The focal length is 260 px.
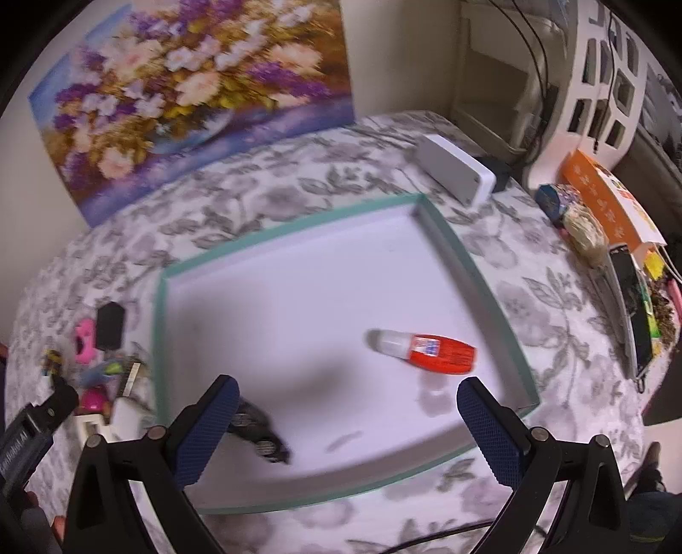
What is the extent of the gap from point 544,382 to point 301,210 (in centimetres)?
31.6

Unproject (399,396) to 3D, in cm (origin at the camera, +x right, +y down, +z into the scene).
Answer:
(4.2, 7.5, 18.9)

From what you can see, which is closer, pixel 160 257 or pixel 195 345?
pixel 195 345

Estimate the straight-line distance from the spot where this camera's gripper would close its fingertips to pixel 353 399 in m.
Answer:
0.073

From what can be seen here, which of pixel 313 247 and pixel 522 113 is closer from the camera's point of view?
pixel 313 247

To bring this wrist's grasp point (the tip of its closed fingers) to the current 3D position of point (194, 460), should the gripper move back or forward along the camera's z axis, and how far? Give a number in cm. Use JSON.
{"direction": "back", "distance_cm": 6.6}

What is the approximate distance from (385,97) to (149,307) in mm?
556

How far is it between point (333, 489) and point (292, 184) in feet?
1.110

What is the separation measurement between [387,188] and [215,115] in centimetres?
31.0

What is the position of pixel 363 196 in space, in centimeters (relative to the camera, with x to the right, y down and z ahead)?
(2.2, -12.5, 29.7)

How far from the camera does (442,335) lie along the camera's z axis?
0.688ft

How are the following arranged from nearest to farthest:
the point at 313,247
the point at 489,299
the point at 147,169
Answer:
1. the point at 489,299
2. the point at 313,247
3. the point at 147,169

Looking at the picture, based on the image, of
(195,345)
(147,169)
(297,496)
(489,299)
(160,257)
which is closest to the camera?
(297,496)

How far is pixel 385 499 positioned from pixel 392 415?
0.226ft

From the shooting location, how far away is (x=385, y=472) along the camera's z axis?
0.163 meters

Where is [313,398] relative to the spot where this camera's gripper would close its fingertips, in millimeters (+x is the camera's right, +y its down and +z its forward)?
(-26, 40, 64)

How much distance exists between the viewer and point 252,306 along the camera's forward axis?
0.233m

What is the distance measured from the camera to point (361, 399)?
7.51 inches

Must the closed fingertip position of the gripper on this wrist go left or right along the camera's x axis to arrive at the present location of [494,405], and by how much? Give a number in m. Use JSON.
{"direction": "right", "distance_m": 0.053}

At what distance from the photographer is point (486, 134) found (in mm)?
383

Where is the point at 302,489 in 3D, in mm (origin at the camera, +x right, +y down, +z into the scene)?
(-33, 144, 160)

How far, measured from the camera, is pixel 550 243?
0.253 m

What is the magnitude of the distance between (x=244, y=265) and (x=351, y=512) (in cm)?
24.8

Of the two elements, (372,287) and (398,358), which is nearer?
(398,358)

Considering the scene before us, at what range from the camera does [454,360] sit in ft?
0.588

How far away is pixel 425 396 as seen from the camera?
0.616ft

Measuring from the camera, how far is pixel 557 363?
0.187 meters
